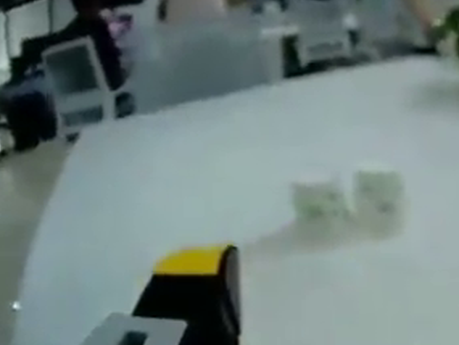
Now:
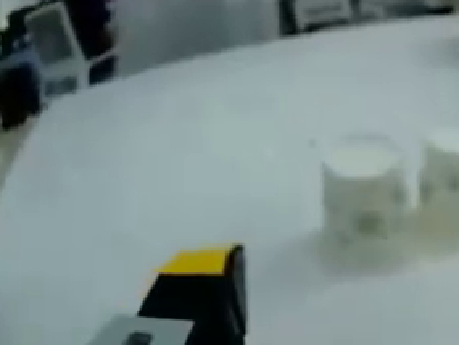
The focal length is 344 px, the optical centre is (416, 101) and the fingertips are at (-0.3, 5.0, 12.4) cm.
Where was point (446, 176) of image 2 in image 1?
[365, 189]
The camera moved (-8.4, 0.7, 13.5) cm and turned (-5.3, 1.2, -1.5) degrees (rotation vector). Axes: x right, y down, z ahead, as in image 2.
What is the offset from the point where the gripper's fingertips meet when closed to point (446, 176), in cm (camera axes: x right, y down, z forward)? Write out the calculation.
Same point in image 1: (365, 189)
Lens distortion: small
With the camera's turn undone = (365, 189) rotated by (5.3, -1.2, 1.5) degrees = (357, 155)
Parallax in x = 357 - 446 = -89 px
Pixels from centre = 357 - 416 = -59 px
Depth = (focal length * move right - pixels from centre * move ahead) / parallax = (344 * (-8.4) - (-59) * 13.5) / (-89) = (-2889.6 - (-796.5)) / (-89) = -2093.1 / (-89) = 23.5 cm
Right of the camera = (x - centre x) * depth / focal length = (446 - 416) * 23.5 / 344 = 2.0 cm
Down from the camera = (y - centre y) * depth / focal length = (176 - 101) * 23.5 / 344 = 5.1 cm
From the fingertips = (right, down, depth) - fingertips = (2.0, 5.1, 23.5) - (-0.3, 5.0, 12.4) = (2.3, 0.1, 11.1) cm
Between the fingers? no
